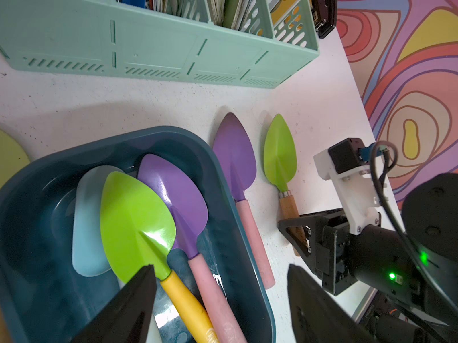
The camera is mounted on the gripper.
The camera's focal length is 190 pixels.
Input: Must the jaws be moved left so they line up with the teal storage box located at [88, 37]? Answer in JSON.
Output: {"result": true}
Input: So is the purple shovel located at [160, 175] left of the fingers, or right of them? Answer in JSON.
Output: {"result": "left"}
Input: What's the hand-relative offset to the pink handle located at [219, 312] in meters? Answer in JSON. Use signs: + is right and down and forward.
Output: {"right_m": 0.000, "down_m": 0.138, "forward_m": 0.059}
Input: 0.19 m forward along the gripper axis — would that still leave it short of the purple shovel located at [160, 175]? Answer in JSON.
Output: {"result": false}
